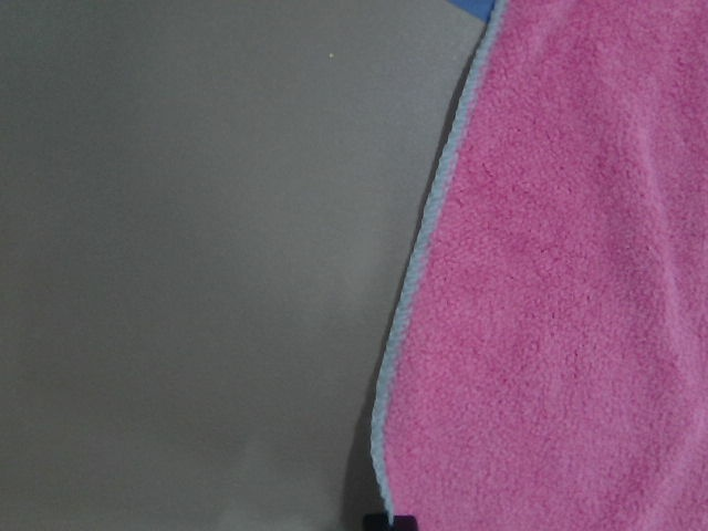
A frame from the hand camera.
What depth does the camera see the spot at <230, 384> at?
Around 155 mm.
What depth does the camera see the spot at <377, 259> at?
Around 168 mm.
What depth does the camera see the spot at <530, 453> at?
Around 176 mm.
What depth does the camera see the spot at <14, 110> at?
Around 144 mm.
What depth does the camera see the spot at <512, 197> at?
Around 180 mm.
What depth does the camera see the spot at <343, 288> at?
Around 165 mm.
